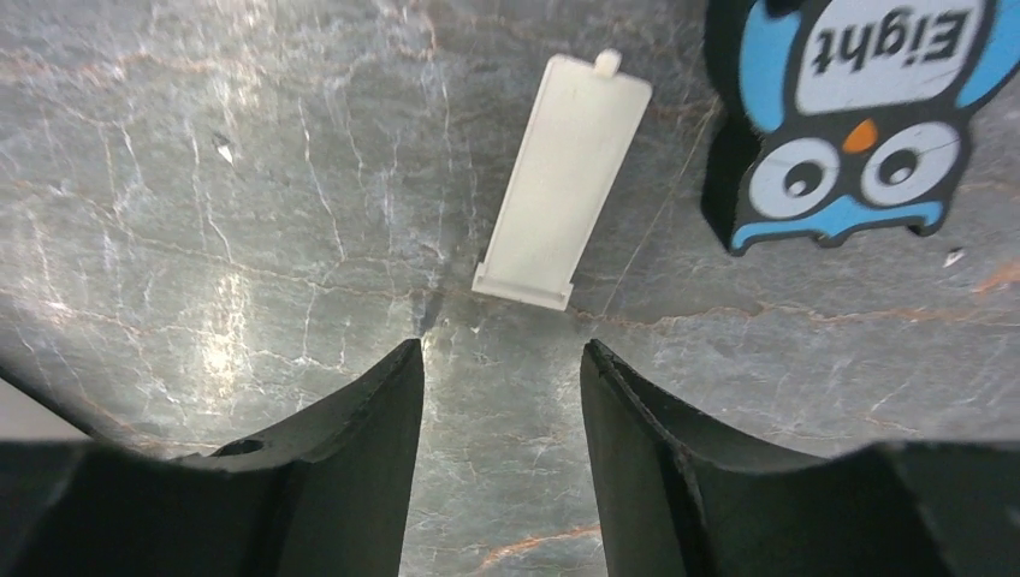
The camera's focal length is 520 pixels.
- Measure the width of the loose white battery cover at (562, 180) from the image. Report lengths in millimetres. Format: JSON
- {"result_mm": 24}
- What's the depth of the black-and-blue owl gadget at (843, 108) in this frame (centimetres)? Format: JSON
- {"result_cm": 9.8}
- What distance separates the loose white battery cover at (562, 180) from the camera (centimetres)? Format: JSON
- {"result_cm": 12.6}
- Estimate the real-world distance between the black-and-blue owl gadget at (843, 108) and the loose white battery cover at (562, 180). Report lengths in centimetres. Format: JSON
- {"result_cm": 5.8}
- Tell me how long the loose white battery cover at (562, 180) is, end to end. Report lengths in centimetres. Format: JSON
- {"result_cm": 6.8}
